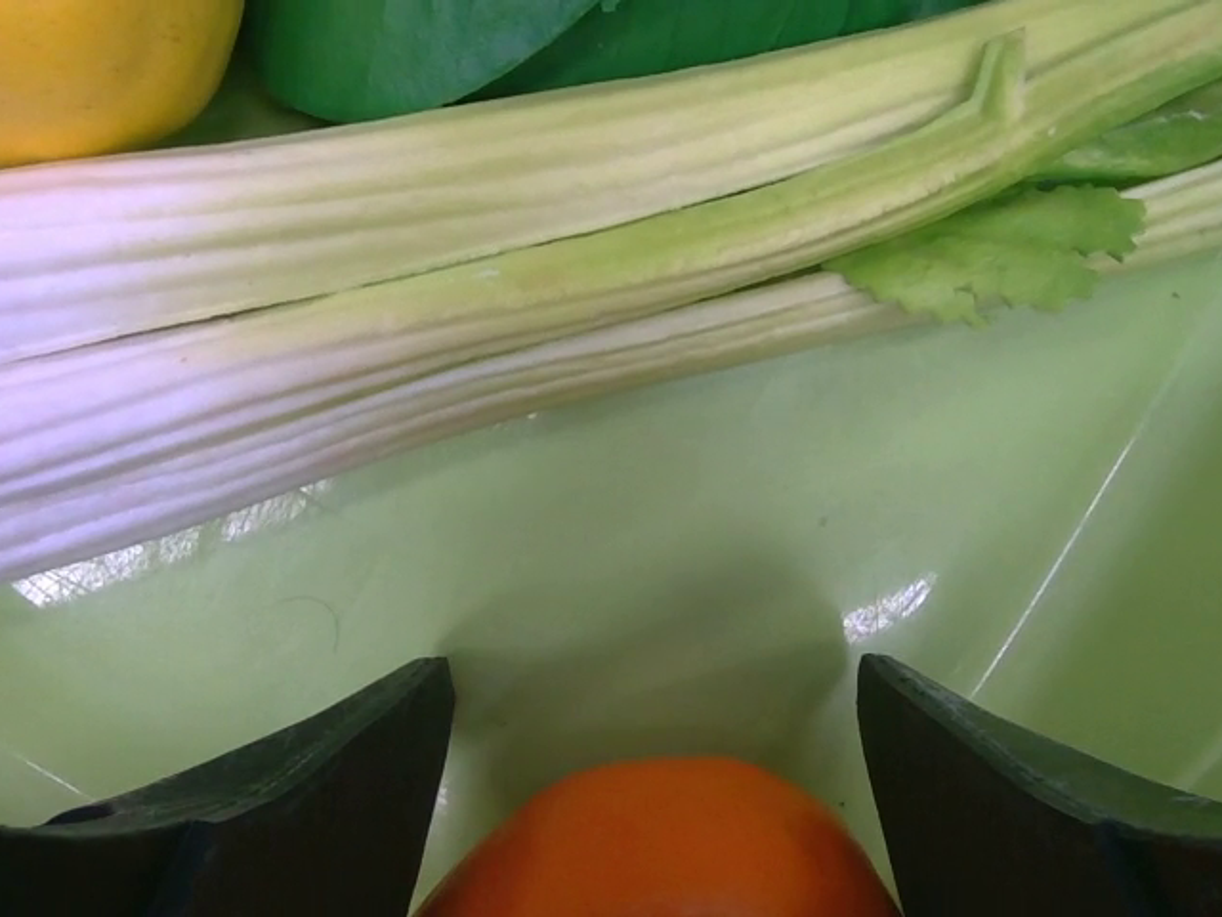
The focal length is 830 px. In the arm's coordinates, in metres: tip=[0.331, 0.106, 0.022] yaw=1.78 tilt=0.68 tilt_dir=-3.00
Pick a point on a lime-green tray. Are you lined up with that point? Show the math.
Lime-green tray: pixel (1108, 505)
Where the gripper would land if it went straight down: (649, 656)
Error right in the image ≈ 0.088 m
Error up in the image ≈ 0.027 m
Image right, in the arm's axes = (cos(yaw), sin(yaw)) = (cos(1.78), sin(1.78)) = (-0.208, 0.978)
Image up, in the arm's axes = (-sin(yaw), cos(yaw)) = (-0.978, -0.208)
Move = error right * image right + error up * image up = 0.088 * (-0.208, 0.978) + 0.027 * (-0.978, -0.208) = (-0.045, 0.080) m
Goal = tip + move = (0.331, 0.106) + (-0.045, 0.080) = (0.286, 0.186) m
Distance to move = sqrt((-0.045)^2 + 0.080^2) = 0.092 m
Lined up (within 0.02 m)? 0.092 >= 0.02, so no
